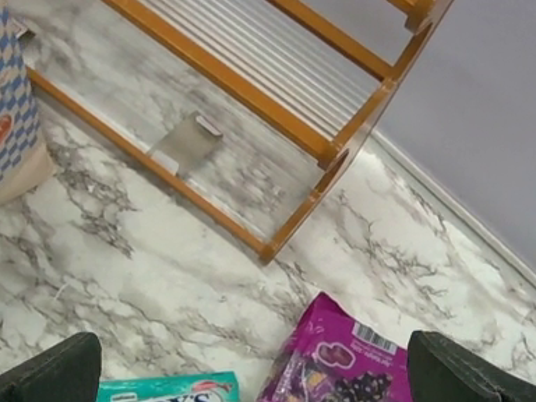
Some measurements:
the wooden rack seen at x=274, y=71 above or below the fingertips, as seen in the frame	above
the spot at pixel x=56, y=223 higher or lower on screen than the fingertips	higher
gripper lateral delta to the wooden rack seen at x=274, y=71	9 mm right
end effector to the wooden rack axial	398 mm
